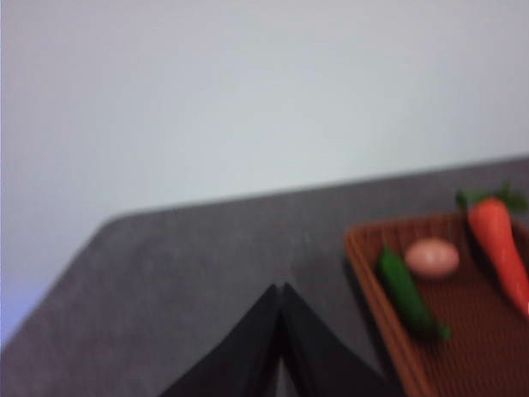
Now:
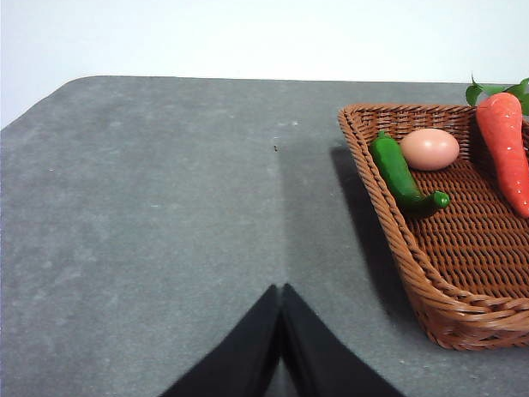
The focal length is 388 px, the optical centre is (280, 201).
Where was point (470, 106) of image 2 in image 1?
[462, 212]
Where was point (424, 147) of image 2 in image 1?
[427, 259]
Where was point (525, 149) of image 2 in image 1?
[519, 252]
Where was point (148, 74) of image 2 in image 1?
[172, 206]
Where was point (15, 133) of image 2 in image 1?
[62, 289]
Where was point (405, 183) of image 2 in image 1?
[413, 304]
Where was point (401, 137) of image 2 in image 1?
[404, 248]
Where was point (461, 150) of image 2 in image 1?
[462, 255]
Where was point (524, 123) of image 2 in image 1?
[513, 224]
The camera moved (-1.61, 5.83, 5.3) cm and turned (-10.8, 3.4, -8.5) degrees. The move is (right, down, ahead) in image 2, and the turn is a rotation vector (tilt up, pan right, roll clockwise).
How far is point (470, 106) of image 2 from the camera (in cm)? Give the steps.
In image 1: (462, 212)
Lens distortion: small
With the camera's turn undone = (462, 212) rotated by (10.8, -3.4, 8.5) degrees = (437, 164)
Disparity in y = 164 − 106 = 58 px
Pixels from centre = 164 − 201 = -37 px
Depth = (focal length × move down − pixels from centre × move ahead) ÷ disparity = (388 × 5.83 − (-37) × 5.3) ÷ 58 = (2262.04 − (-196.1)) ÷ 58 = 2458.14 ÷ 58 = 42.4 cm
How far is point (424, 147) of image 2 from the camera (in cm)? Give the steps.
In image 1: (427, 259)
Lens distortion: small
With the camera's turn undone = (427, 259) rotated by (10.8, -3.4, 8.5) degrees = (395, 204)
Disparity in y = 204 − 147 = 57 px
Pixels from centre = 204 − 201 = 3 px
Depth = (focal length × move down − pixels from centre × move ahead) ÷ disparity = (388 × 5.83 − 3 × 5.3) ÷ 57 = (2262.04 − 15.9) ÷ 57 = 2246.14 ÷ 57 = 39.4 cm
